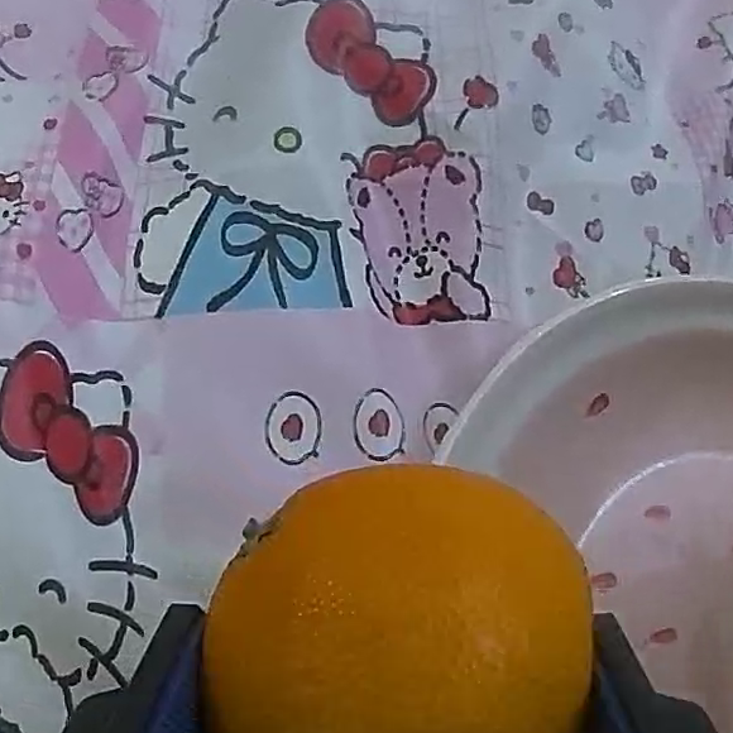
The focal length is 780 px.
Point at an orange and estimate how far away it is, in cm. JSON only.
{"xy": [401, 637], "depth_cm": 9.3}
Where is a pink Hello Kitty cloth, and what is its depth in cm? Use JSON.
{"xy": [219, 27], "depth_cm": 24.0}
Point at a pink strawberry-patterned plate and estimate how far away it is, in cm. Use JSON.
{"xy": [661, 415], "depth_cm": 22.2}
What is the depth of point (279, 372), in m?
0.20
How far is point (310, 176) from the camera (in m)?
0.22
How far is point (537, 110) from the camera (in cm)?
24.0
